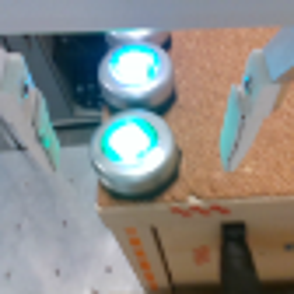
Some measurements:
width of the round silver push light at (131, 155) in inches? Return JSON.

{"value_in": 2.5}

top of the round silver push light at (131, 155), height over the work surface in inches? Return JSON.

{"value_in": 18.6}

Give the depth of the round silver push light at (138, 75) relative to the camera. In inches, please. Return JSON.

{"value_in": 12.4}

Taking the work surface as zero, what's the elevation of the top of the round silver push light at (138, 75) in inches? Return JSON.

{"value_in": 18.8}

